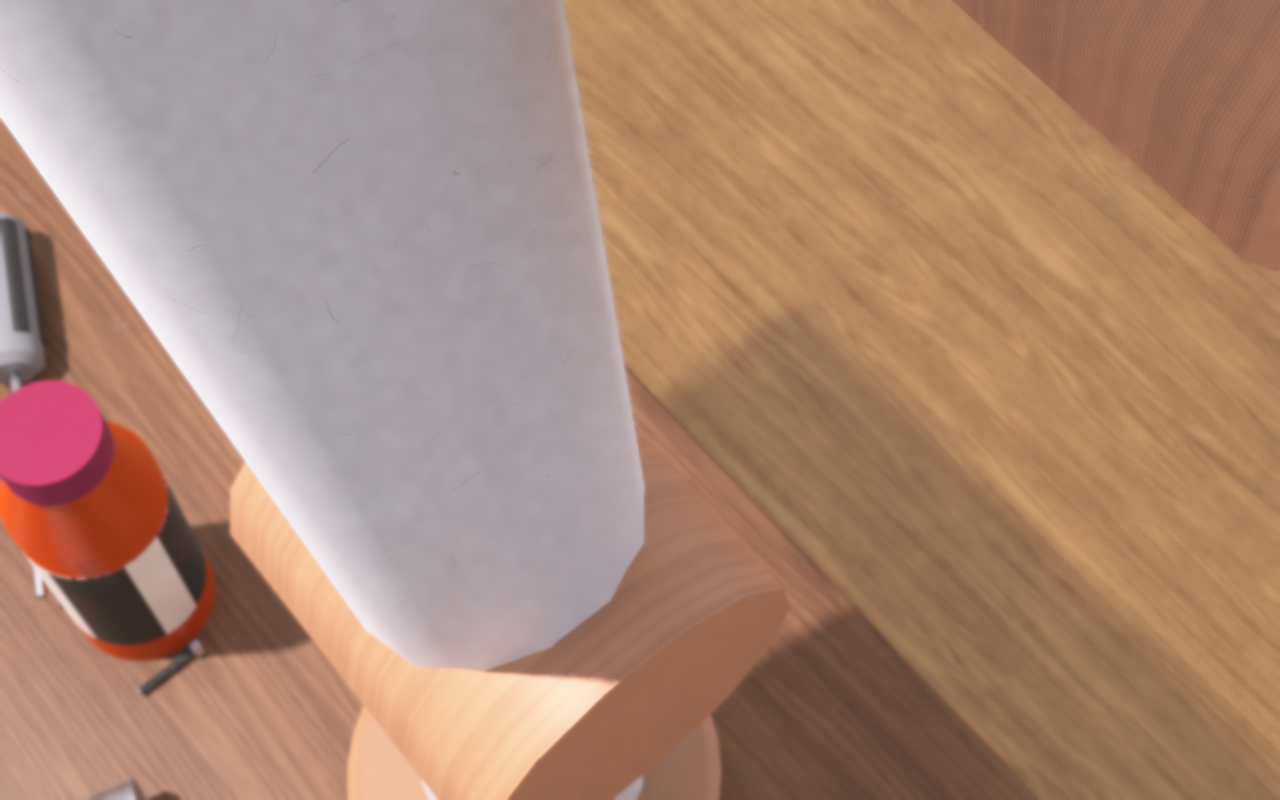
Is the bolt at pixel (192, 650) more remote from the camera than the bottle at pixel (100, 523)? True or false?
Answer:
True
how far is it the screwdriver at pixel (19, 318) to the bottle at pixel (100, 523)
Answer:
About 13.8 cm
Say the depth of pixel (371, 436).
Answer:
About 23.4 cm
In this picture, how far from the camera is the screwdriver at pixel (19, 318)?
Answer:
About 59.5 cm
